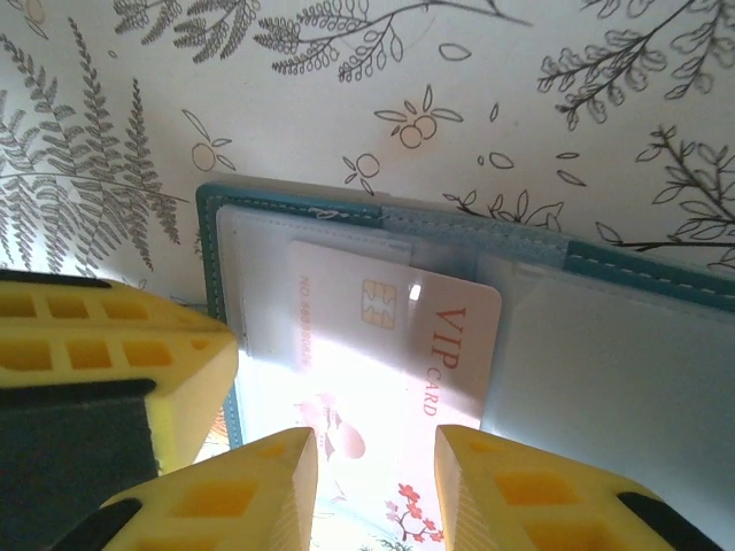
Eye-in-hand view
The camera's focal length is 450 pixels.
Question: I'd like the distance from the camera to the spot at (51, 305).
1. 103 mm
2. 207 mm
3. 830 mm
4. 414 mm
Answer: 1

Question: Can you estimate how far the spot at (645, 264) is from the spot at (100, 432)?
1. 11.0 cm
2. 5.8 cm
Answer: 1

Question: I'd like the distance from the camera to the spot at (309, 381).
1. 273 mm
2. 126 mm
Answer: 2

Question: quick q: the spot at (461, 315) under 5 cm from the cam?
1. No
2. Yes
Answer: 1

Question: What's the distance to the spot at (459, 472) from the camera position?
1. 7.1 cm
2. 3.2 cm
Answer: 1

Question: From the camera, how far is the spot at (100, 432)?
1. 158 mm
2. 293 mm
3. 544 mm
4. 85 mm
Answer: 4

